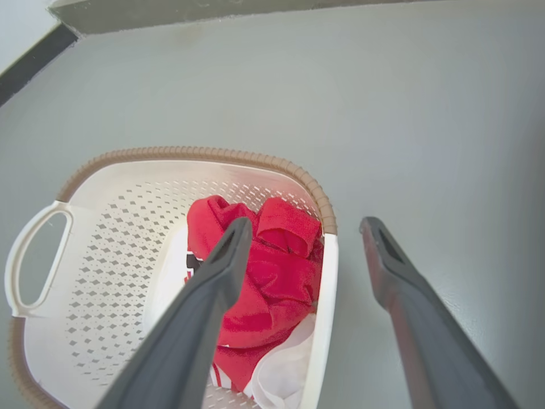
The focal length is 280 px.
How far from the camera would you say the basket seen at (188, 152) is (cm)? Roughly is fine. About 27 cm.
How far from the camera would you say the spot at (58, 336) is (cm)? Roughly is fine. About 28 cm.
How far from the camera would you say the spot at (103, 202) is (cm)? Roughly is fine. About 31 cm.
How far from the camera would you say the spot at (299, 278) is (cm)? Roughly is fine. About 26 cm.
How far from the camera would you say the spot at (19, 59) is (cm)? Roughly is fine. About 72 cm.
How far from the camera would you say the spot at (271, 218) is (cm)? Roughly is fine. About 25 cm.
